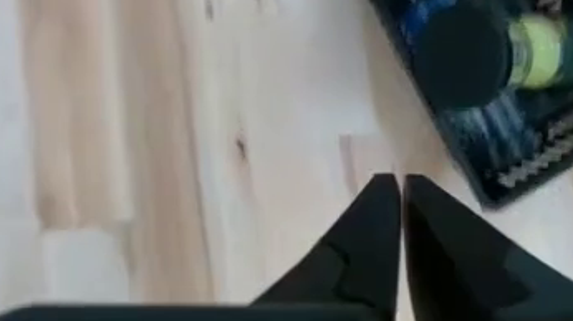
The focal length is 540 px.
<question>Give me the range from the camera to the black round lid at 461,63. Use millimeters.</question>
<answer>221 mm</answer>
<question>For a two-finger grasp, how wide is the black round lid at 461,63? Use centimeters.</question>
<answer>3.9 cm</answer>
